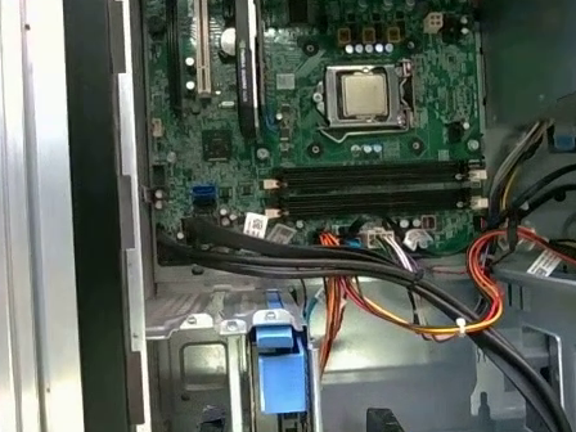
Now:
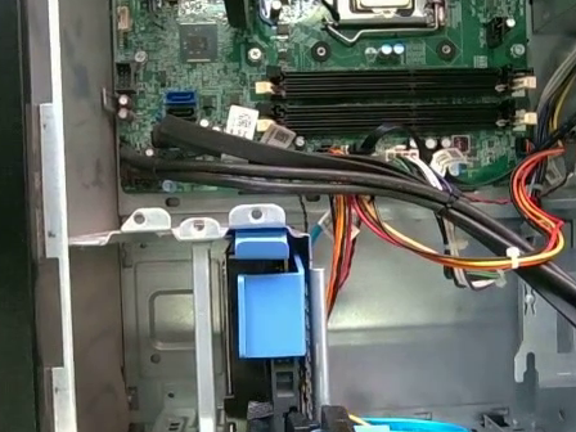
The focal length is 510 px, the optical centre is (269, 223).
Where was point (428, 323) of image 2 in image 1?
[405, 364]
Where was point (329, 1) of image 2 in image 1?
[321, 110]
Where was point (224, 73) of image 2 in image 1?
[238, 169]
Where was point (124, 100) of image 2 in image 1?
[159, 195]
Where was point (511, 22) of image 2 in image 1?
[466, 125]
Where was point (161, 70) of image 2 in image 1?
[187, 167]
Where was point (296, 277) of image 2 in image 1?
[298, 357]
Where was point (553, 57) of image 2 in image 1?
[503, 146]
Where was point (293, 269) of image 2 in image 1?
[296, 351]
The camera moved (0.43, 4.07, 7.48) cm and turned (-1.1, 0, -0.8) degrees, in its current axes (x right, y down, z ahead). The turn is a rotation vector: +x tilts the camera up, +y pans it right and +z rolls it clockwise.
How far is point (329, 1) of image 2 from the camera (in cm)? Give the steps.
Match in image 1: (321, 110)
Lens distortion: small
With the camera's turn undone = (321, 110) rotated by (1.1, 0, 0.8) degrees = (323, 100)
Parallax in y = 100 − 1 = 99 px
Pixels from centre = 100 − 223 = -123 px
Depth = (focal length × move down − pixels from centre × move ahead) ÷ parallax = (510 × 4.07 − (-123) × 7.48) ÷ 99 = (2075.7 − (-920.04)) ÷ 99 = 2995.74 ÷ 99 = 30.3 cm
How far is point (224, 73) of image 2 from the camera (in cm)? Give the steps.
Match in image 1: (238, 169)
Lens distortion: small
With the camera's turn undone = (238, 169) rotated by (1.1, 0, 0.8) degrees = (239, 159)
Parallax in y = 159 − 73 = 86 px
Pixels from centre = 159 − 223 = -64 px
Depth = (focal length × move down − pixels from centre × move ahead) ÷ parallax = (510 × 4.07 − (-64) × 7.48) ÷ 86 = (2075.7 − (-478.72)) ÷ 86 = 2554.42 ÷ 86 = 29.7 cm
